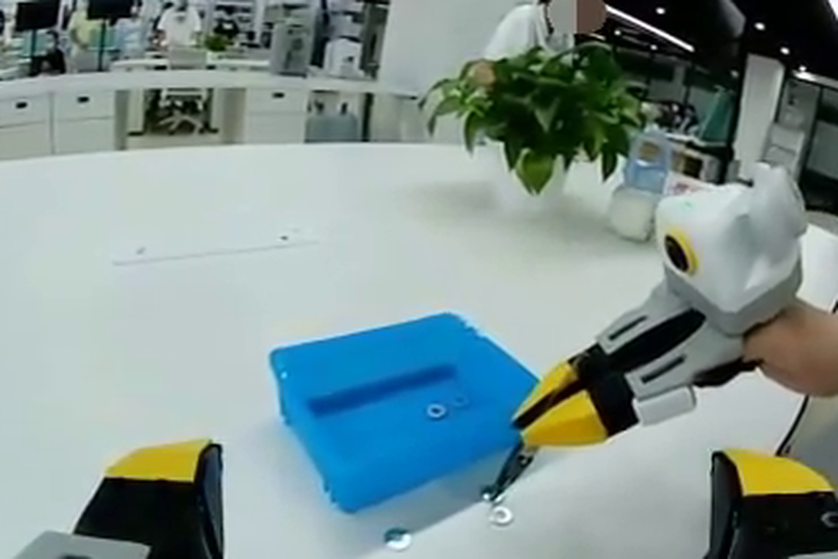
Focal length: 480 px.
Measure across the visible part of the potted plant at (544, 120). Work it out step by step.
True size ~ 31.8 cm
Opposite edges: (465, 136), (637, 102)
Size in the image = sqrt((637 - 465)**2 + (136 - 102)**2) = 175 px
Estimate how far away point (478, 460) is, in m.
0.310
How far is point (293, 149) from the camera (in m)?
1.077
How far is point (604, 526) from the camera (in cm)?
26.1
